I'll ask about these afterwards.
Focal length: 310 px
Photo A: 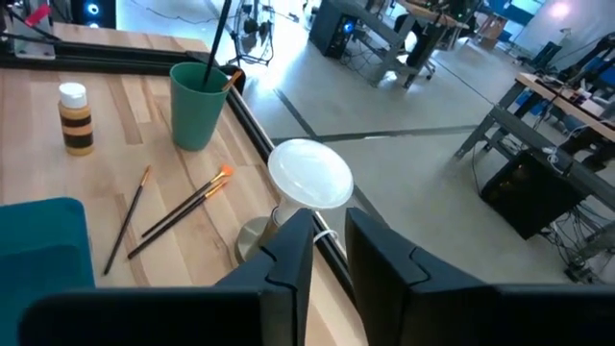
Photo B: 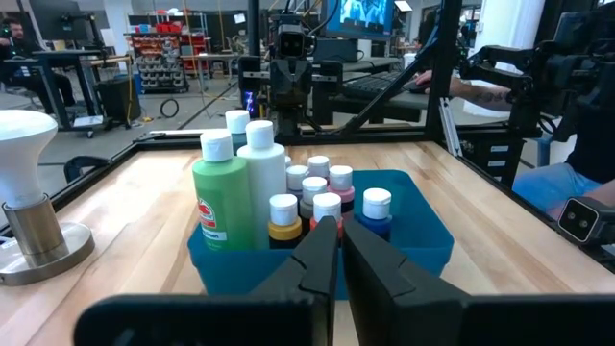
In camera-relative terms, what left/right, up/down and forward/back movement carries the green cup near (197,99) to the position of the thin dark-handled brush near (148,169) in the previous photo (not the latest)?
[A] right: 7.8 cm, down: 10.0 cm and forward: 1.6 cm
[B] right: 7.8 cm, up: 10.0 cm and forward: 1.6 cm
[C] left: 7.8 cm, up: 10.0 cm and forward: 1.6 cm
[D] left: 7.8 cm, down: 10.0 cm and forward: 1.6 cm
[D] left: 7.8 cm, down: 10.0 cm and forward: 1.6 cm
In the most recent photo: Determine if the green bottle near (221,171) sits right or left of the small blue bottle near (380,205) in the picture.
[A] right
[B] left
[B] left
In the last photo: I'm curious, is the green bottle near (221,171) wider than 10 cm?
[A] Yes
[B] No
[B] No
